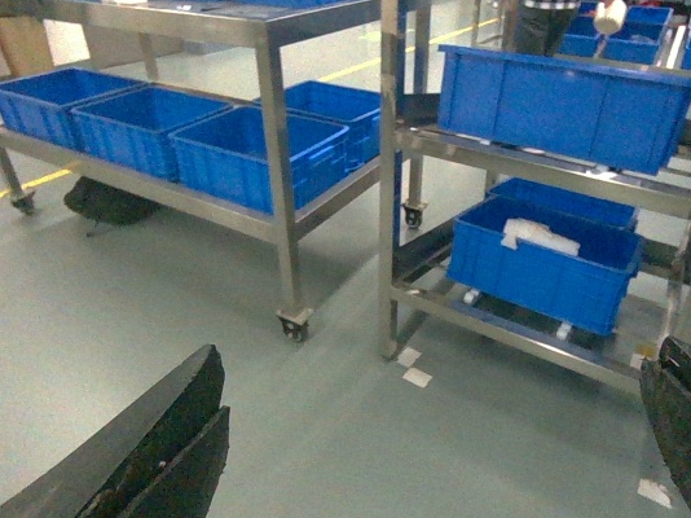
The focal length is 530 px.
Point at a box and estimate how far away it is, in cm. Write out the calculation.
Location: (551, 104)
Edge pixels: (441, 92), (681, 128)
Apparent span = sqrt((681 - 441)^2 + (128 - 92)^2) = 243 px
Actual span: about 45.3 cm
Distance from the camera = focal length * actual span / apparent span = 530 * 45.3 / 243 = 98.8 cm
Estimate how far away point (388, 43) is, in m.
1.028
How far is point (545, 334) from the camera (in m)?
1.231
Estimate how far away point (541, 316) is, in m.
1.389
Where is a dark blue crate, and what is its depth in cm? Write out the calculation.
Location: (580, 290)
Edge pixels: (455, 229), (627, 287)
Apparent span = sqrt((627 - 455)^2 + (287 - 229)^2) = 182 px
Actual span: about 40.9 cm
Distance from the camera = focal length * actual span / apparent span = 530 * 40.9 / 182 = 119.1 cm
